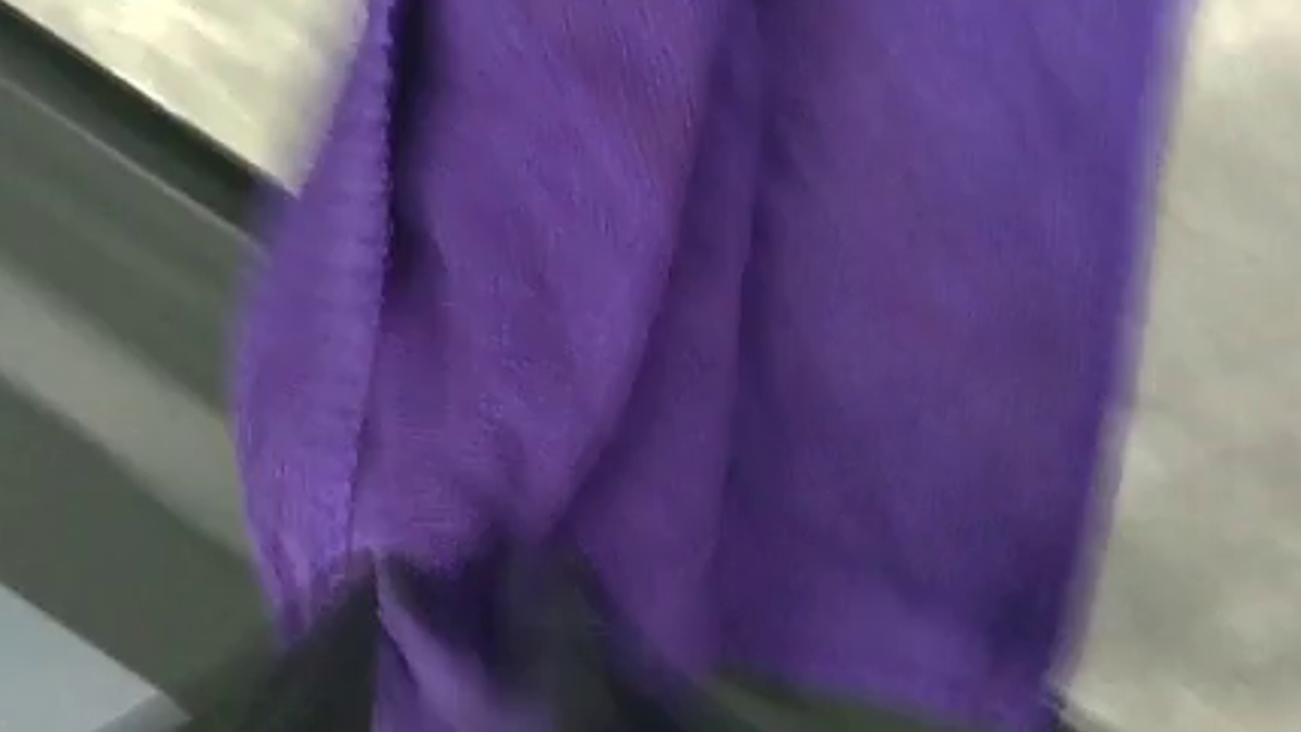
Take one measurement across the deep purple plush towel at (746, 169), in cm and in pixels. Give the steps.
Actual size ≈ 11.8 cm
Endpoints: (336, 102), (1142, 235)
Size in the image = √((1142 - 336)² + (235 - 102)²) = 817 px
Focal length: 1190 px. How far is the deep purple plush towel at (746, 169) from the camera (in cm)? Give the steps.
Depth = focal length × actual size / size in the image = 1190 × 11.8 / 817 = 17.2 cm
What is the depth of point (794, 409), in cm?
19.6
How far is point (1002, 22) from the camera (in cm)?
16.0
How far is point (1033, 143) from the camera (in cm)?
16.5
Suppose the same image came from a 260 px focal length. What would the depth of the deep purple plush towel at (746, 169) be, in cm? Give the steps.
Depth = focal length × actual size / size in the image = 260 × 11.8 / 817 = 3.8 cm
